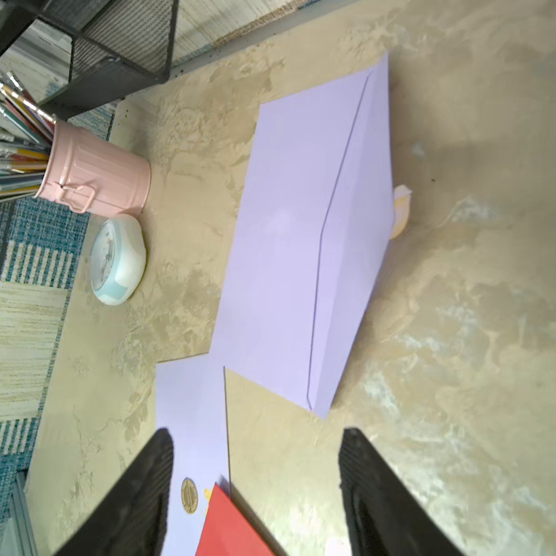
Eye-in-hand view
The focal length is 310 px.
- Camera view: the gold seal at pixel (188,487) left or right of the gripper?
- left
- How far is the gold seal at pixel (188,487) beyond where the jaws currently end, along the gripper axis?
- approx. 0.105 meters
